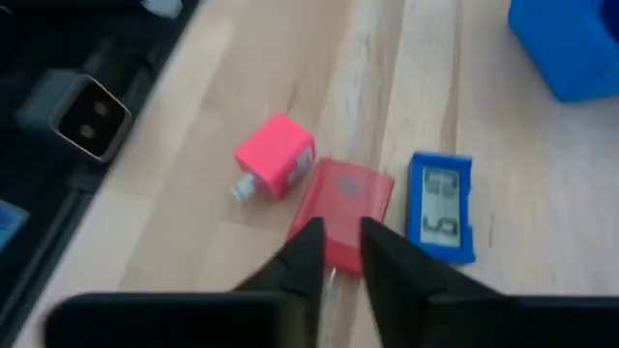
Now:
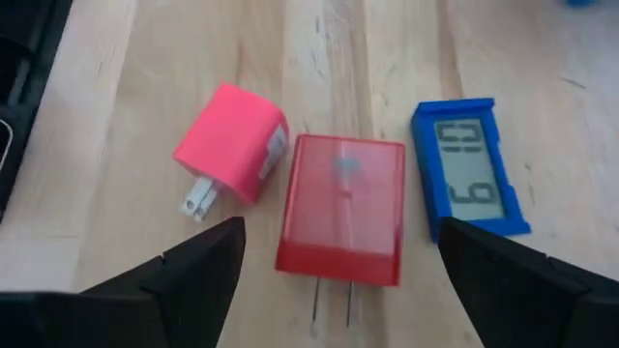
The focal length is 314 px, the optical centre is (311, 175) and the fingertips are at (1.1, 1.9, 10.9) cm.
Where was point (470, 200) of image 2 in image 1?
[437, 230]
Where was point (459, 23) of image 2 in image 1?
[465, 97]
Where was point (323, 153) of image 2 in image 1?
[336, 174]
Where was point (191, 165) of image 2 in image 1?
[245, 162]
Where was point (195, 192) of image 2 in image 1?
[243, 181]
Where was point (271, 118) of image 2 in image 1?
[305, 142]
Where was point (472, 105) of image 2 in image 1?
[455, 161]
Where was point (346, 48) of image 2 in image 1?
[374, 101]
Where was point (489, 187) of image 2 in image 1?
[455, 223]
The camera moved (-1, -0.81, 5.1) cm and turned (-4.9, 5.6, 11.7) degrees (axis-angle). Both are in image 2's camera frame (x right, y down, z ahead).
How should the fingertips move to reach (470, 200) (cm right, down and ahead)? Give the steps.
In image 1: (437, 230)
Lens distortion: small
Without the rotation = (437, 230) rotated by (4.9, -5.6, -11.7) degrees = (407, 179)
Parallax in x = 407 - 470 = -63 px
Pixels from centre = 407 - 311 = 96 px
Depth = (focal length * move right - pixels from centre * move ahead) / parallax = (314 * (-1) - 96 * 5.1) / (-63) = (-314 - 489.6) / (-63) = -803.6 / (-63) = 12.8 cm
Right of the camera = (x - centre x) * depth / focal length = (470 - 311) * 12.8 / 314 = 6.5 cm
Down from the camera = (y - centre y) * depth / focal length = (200 - 175) * 12.8 / 314 = 1.0 cm
Offset = (right, down, depth) - fingertips = (6.5, 1.0, 12.8) - (1.1, 1.9, 10.9) = (5.4, -0.9, 1.9) cm
Between the fingers? no
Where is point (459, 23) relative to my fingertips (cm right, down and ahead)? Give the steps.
In image 1: (465, 97)
Lens distortion: small
Without the rotation = (465, 97) rotated by (4.9, -5.6, -11.7) degrees = (411, 45)
Parallax in x = 411 - 459 = -48 px
Pixels from centre = 411 - 311 = 100 px
Depth = (focal length * move right - pixels from centre * move ahead) / parallax = (314 * (-1) - 100 * 5.1) / (-48) = (-314 - 510) / (-48) = -824 / (-48) = 17.2 cm
Right of the camera = (x - centre x) * depth / focal length = (459 - 311) * 17.2 / 314 = 8.1 cm
Down from the camera = (y - centre y) * depth / focal length = (23 - 175) * 17.2 / 314 = -8.3 cm
Offset = (right, down, depth) - fingertips = (8.1, -8.3, 17.2) - (1.1, 1.9, 10.9) = (7.0, -10.2, 6.3) cm
Between the fingers? no
